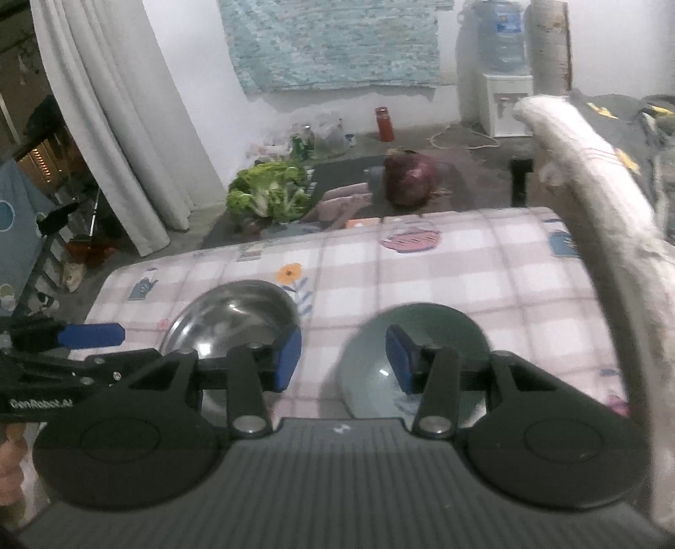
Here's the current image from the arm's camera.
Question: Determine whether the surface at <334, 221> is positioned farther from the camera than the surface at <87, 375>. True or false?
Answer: True

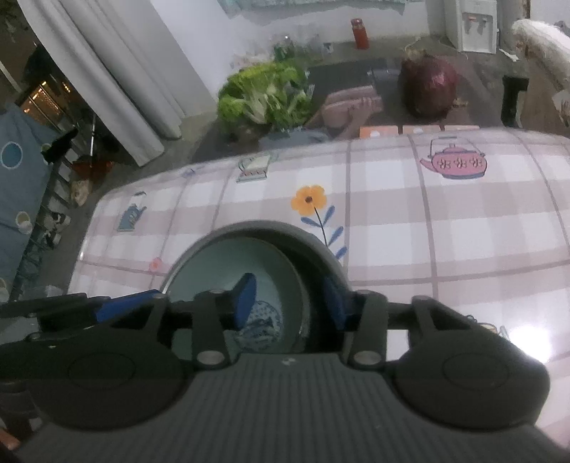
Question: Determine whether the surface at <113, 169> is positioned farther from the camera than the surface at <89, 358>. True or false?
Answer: True

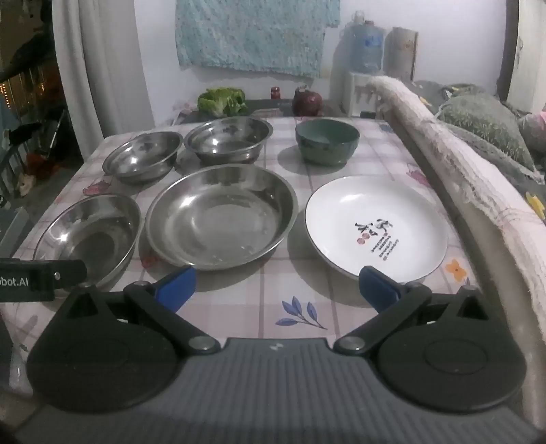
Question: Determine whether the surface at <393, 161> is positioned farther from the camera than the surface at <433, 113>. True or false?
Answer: False

